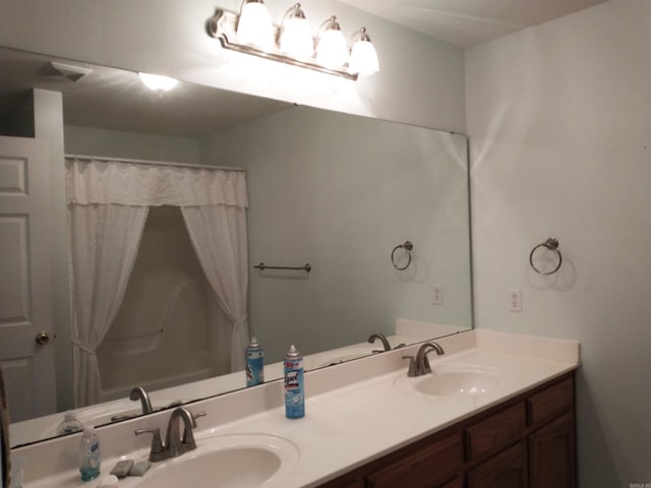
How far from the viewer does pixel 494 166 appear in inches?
97.6

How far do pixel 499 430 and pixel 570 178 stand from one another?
3.77 feet

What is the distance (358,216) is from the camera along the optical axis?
89.4 inches

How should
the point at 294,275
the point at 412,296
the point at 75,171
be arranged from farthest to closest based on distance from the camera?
1. the point at 412,296
2. the point at 294,275
3. the point at 75,171

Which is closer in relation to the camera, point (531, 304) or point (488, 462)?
point (488, 462)

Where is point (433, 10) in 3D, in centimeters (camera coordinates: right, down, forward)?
(46, -99, 211)

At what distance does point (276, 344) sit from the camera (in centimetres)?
188

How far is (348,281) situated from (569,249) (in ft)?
3.28

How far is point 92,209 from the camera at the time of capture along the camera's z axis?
1427 millimetres

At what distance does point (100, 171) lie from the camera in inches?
56.8

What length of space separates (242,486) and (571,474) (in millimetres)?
1581

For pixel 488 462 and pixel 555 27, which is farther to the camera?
pixel 555 27

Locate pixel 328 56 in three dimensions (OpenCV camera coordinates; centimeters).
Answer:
(1, -70, 186)

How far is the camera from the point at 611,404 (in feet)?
6.95

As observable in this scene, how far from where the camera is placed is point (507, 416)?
1.84m

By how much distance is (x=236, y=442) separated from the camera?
1456 millimetres

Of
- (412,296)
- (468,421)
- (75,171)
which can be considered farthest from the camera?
(412,296)

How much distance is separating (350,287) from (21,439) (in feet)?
4.39

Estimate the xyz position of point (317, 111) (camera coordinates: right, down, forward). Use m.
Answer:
(-0.03, -0.52, 1.95)

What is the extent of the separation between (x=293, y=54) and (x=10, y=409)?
141cm

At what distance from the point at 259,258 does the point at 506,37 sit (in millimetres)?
1629

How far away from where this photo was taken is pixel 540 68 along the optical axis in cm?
229

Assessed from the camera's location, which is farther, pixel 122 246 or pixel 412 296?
pixel 412 296
